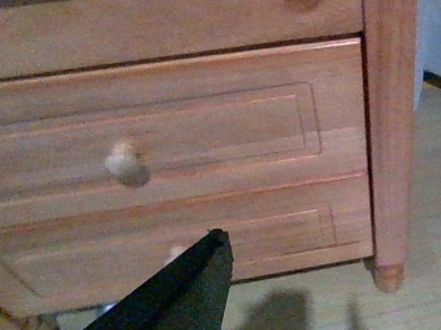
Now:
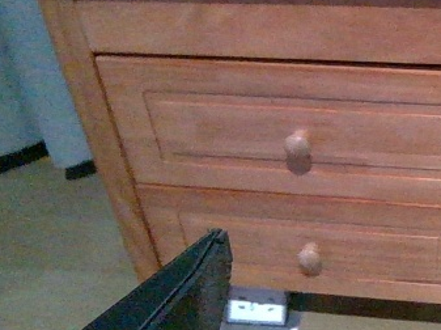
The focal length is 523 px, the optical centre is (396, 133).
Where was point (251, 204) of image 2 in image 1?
[88, 228]
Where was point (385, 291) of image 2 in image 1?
[273, 267]
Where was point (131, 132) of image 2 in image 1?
out of view
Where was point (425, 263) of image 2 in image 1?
[310, 234]
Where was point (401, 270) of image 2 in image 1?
[285, 246]
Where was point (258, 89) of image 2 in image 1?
[44, 110]
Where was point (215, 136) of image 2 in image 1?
[7, 172]
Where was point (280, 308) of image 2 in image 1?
hidden
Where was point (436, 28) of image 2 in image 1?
[258, 1]
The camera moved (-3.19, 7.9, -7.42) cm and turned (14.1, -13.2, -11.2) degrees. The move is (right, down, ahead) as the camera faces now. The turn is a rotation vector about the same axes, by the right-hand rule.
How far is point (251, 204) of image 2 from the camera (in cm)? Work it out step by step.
In image 1: (88, 228)
Lens distortion: small
Without the rotation = (88, 228) rotated by (-14.1, 13.2, 11.2) degrees = (196, 302)
Shift in y = 302 − 204 = 98 px
Pixels from centre = 302 − 133 = 169 px
Depth = (focal length × move down − pixels from centre × move ahead) ÷ shift = (523 × 7.9 − 169 × (-7.42)) ÷ 98 = (4131.7 − (-1253.98)) ÷ 98 = 5385.68 ÷ 98 = 55.0 cm
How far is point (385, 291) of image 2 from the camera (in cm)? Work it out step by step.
In image 1: (273, 267)
Lens distortion: small
Without the rotation = (273, 267) rotated by (-14.1, 13.2, 11.2) degrees = (352, 391)
Shift in y = 391 − 291 = 100 px
Pixels from centre = 391 − 133 = 258 px
Depth = (focal length × move down − pixels from centre × move ahead) ÷ shift = (523 × 7.9 − 258 × (-7.42)) ÷ 100 = (4131.7 − (-1914.36)) ÷ 100 = 6046.06 ÷ 100 = 60.5 cm
